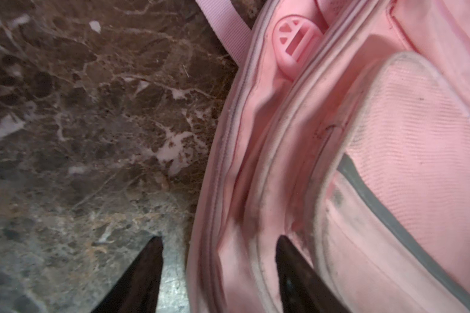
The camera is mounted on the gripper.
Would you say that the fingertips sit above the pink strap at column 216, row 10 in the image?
nope
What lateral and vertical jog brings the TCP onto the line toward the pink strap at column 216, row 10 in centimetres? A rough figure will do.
right: 0; up: 9
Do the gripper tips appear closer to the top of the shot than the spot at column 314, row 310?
yep
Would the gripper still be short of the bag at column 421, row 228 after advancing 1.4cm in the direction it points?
yep
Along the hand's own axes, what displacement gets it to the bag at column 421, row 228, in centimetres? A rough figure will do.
right: 14; down: 3; forward: 3
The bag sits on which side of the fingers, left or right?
right
